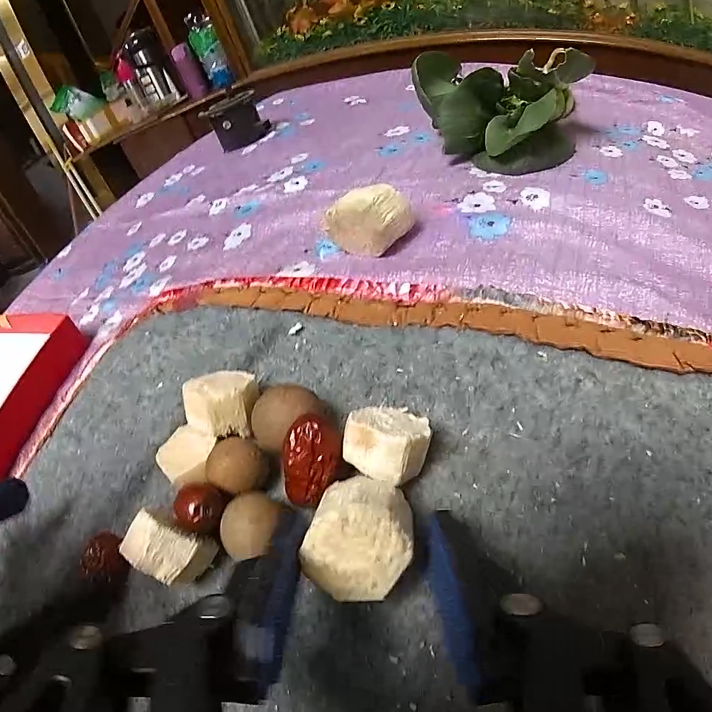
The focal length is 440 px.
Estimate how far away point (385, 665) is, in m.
0.11
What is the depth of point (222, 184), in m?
0.37
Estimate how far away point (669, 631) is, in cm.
8.8
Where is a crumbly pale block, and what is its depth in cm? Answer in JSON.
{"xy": [357, 545], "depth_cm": 10.3}
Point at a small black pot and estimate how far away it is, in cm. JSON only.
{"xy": [237, 126], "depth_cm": 42.0}
